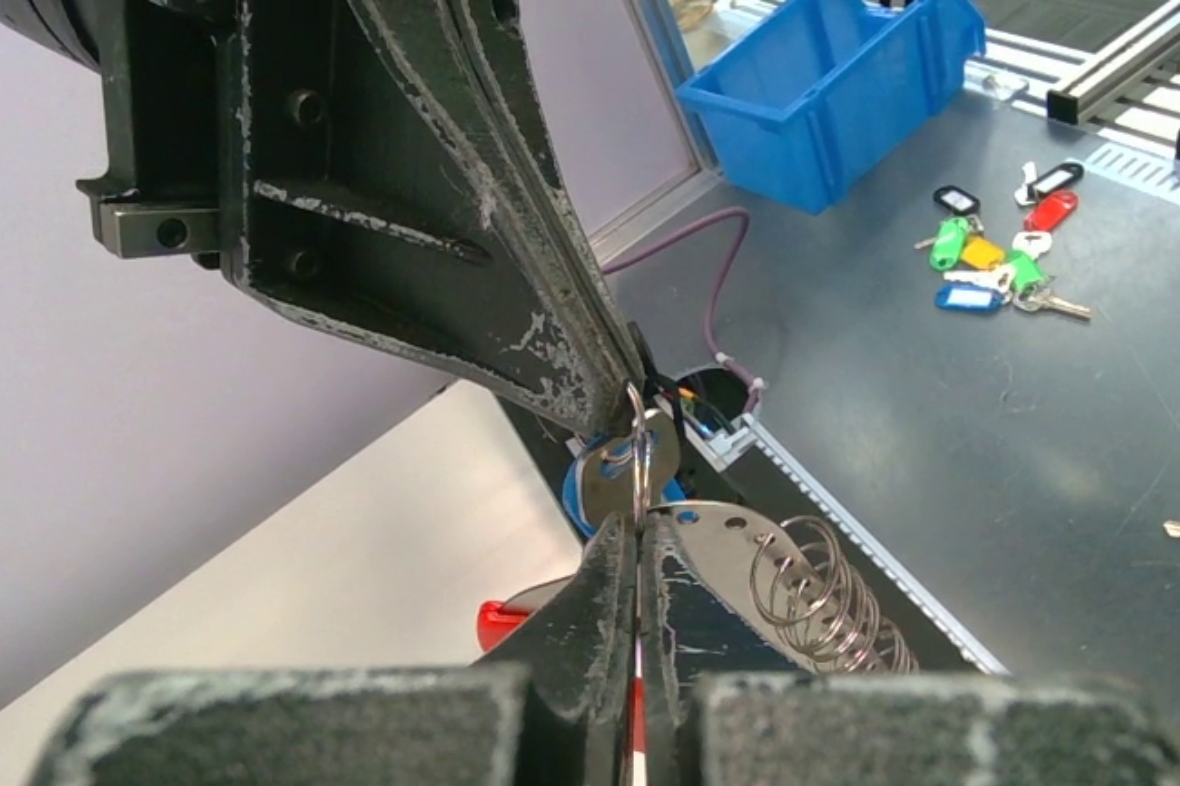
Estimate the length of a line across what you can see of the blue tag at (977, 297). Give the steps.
Actual size ≈ 4.8 cm
Opposite edges: (937, 295), (1006, 300)
Apparent size = √((1006 − 937)² + (300 − 295)²) = 69 px
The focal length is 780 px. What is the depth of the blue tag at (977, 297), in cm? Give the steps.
Depth = focal length × actual size ÷ apparent size = 780 × 4.8 ÷ 69 = 54.3 cm
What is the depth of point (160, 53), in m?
0.14
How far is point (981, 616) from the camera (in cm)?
44.0
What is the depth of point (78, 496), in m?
0.75
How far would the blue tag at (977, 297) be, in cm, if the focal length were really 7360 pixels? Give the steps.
Depth = focal length × actual size ÷ apparent size = 7360 × 4.8 ÷ 69 = 512.0 cm
